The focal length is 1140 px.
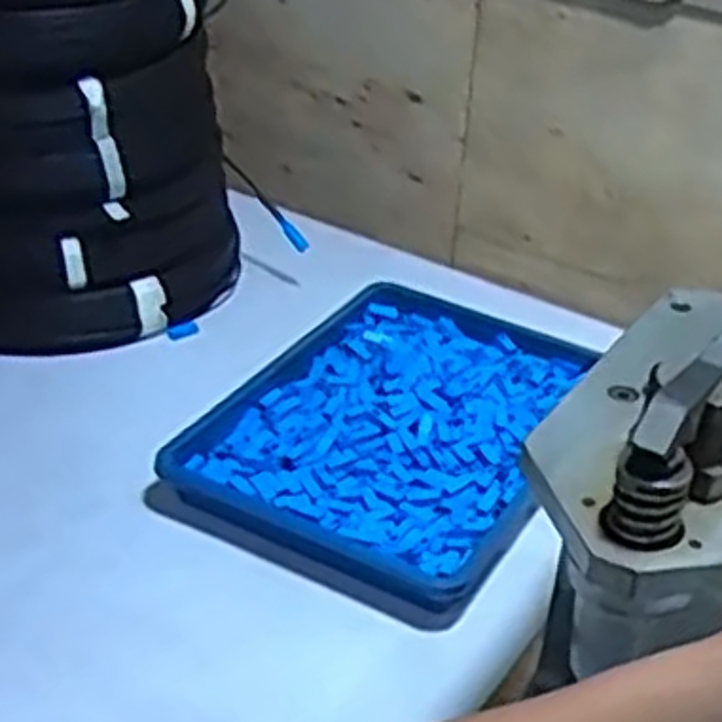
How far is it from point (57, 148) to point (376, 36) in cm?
43.1

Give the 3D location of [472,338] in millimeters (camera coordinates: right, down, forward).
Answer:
(92, -17, 947)

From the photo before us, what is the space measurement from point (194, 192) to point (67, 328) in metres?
0.148

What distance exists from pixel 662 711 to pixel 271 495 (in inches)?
18.20

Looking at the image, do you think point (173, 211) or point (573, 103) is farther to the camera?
point (573, 103)

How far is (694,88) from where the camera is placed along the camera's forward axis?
99.5 cm

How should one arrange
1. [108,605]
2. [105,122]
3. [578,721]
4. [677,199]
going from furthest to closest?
[677,199] > [105,122] > [108,605] > [578,721]

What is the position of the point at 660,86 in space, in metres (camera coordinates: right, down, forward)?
(0.260, -0.234, 1.015)

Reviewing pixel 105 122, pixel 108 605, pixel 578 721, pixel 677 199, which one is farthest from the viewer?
pixel 677 199

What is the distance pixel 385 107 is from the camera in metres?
1.219

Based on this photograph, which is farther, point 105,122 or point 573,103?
point 573,103

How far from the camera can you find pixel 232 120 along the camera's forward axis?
4.279ft

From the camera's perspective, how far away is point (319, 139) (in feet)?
4.130

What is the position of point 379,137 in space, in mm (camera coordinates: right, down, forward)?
(22, -228, 1240)

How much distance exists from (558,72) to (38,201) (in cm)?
48.1

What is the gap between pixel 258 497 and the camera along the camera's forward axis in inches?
30.71

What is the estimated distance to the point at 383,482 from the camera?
2.652ft

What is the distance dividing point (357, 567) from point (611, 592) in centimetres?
31.2

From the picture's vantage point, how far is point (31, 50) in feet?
2.640

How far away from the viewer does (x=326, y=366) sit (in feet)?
2.947

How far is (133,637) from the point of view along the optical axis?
2.281 feet

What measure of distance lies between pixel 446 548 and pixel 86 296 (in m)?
0.369
